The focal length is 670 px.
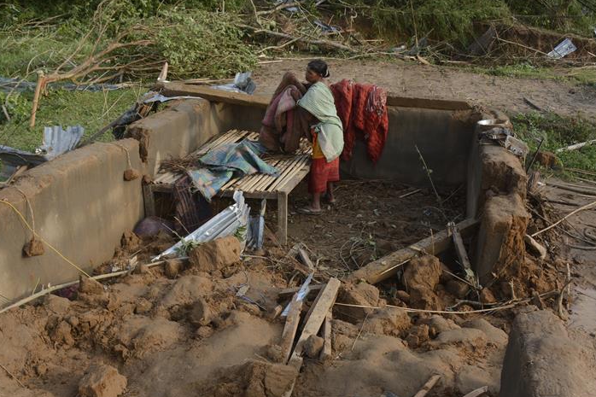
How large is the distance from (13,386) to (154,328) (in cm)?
85

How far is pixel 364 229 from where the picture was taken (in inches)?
249

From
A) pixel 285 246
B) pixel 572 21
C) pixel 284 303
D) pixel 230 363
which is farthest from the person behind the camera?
pixel 572 21

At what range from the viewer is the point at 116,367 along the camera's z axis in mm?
3786

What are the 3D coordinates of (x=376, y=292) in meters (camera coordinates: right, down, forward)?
(0.56, 0.66, 4.73)

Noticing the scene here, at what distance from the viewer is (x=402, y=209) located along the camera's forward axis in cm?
674

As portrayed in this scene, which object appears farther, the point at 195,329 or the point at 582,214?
the point at 582,214

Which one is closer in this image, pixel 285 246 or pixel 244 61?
pixel 285 246

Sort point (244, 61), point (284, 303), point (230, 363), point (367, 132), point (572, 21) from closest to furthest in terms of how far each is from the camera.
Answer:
point (230, 363) → point (284, 303) → point (367, 132) → point (244, 61) → point (572, 21)

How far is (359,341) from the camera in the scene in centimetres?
402

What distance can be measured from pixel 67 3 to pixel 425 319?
35.4 feet

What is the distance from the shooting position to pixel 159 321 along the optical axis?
4.13 m

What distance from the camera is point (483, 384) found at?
340cm

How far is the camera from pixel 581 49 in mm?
13710

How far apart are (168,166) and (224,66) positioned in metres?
4.30

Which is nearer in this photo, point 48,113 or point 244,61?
point 48,113

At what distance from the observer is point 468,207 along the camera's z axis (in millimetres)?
6359

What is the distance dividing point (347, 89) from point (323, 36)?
252 inches

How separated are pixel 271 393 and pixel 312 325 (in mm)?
818

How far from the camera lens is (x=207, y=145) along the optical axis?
22.7 feet

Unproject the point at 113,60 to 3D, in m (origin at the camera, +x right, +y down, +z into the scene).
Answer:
(-2.72, -2.05, 10.00)

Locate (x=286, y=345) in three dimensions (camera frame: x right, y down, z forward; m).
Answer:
(-0.07, 0.85, 3.89)

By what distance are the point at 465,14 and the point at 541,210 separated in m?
8.63
